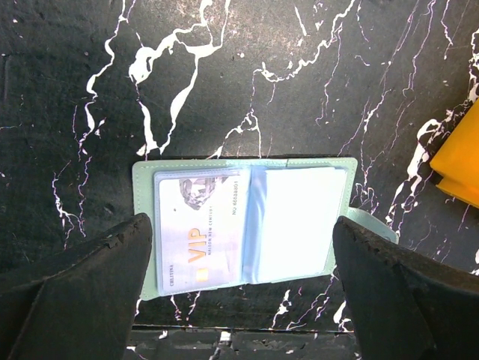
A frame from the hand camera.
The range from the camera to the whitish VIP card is twenty-one centimetres.
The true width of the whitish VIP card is six centimetres.
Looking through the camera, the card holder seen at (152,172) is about twenty centimetres away.
